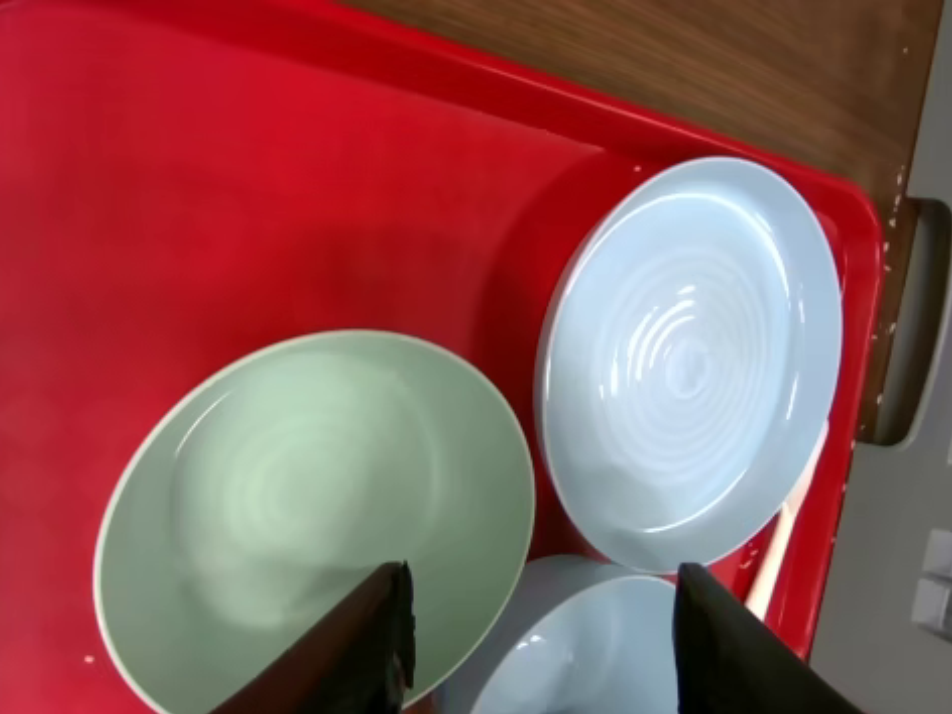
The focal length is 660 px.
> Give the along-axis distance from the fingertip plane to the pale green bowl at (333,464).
0.111 m
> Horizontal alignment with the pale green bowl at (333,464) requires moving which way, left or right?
Left
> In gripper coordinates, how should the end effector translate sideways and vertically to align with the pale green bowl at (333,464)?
0.071 m to the left, then 0.054 m down
